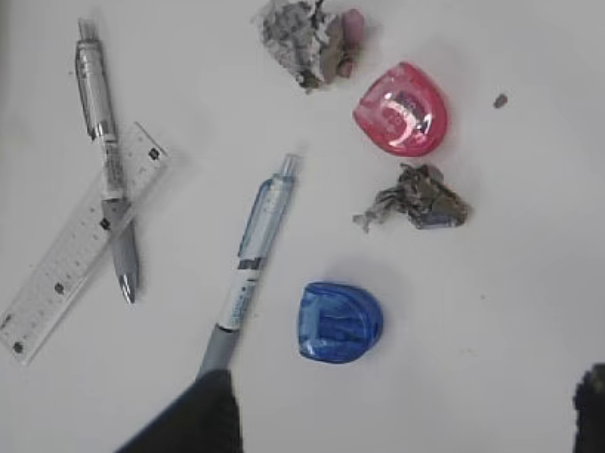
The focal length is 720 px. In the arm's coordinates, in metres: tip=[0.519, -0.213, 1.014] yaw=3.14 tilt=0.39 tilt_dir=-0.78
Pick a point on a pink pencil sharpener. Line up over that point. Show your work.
Pink pencil sharpener: at (403, 111)
Spot straight below the gripper: (532, 215)
Gap right in the picture ≈ -0.058 m
Gap up in the picture ≈ 0.048 m
Picture right, in the arm's axes = (cos(yaw), sin(yaw)) = (cos(3.14), sin(3.14)) = (-1.000, 0.002)
Picture up, in the arm's axes = (-sin(yaw), cos(yaw)) = (-0.002, -1.000)
Move = gap right × picture right + gap up × picture up = -0.058 × (-1.000, 0.002) + 0.048 × (-0.002, -1.000) = (0.058, -0.048) m
New position = tip + move = (0.519, -0.213) + (0.058, -0.048) = (0.577, -0.261) m
Distance to move = √(0.058² + (-0.048)²) = 0.075 m
Lined up to begin with (within 0.02 m)? 0.075 ≥ 0.02, so no
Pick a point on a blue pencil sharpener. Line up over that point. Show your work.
Blue pencil sharpener: at (340, 316)
Spot straight below the gripper: (532, 215)
Gap right in the picture ≈ -0.088 m
Gap up in the picture ≈ -0.048 m
Picture right, in the arm's axes = (cos(yaw), sin(yaw)) = (cos(3.14), sin(3.14)) = (-1.000, 0.002)
Picture up, in the arm's axes = (-sin(yaw), cos(yaw)) = (-0.002, -1.000)
Move = gap right × picture right + gap up × picture up = -0.088 × (-1.000, 0.002) + (-0.048) × (-0.002, -1.000) = (0.088, 0.048) m
New position = tip + move = (0.519, -0.213) + (0.088, 0.048) = (0.607, -0.165) m
Distance to move = √(0.088² + 0.048²) = 0.100 m
Lined up to begin with (within 0.02 m)? 0.100 ≥ 0.02, so no
